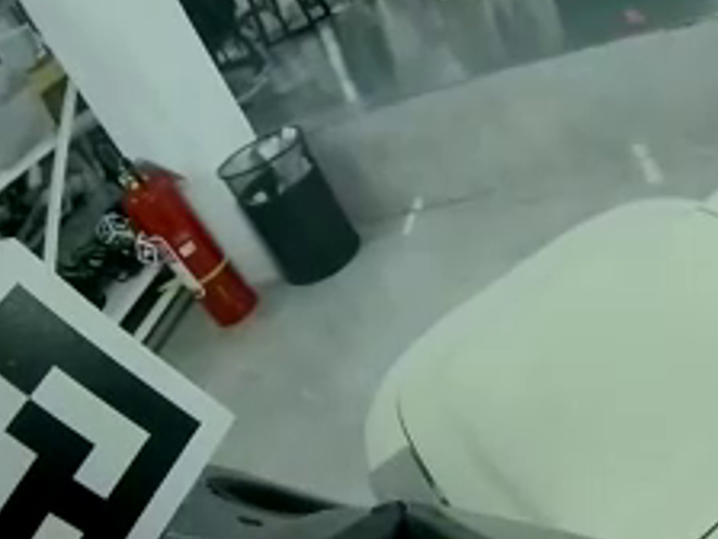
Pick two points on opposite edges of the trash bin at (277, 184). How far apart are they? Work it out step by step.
True size ≈ 19.2 cm
Edge pixels: (257, 228), (327, 189)
Apparent size = √((327 − 257)² + (228 − 189)²) = 80 px
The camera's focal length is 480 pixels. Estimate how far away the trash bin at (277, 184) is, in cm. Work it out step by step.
Distance = focal length × true size ÷ apparent size = 480 × 19.2 ÷ 80 = 115.2 cm
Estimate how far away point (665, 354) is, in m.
0.226
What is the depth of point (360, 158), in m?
1.197
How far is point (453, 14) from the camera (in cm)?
171.2
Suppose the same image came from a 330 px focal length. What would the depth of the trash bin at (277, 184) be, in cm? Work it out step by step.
Distance = focal length × true size ÷ apparent size = 330 × 19.2 ÷ 80 = 79.2 cm
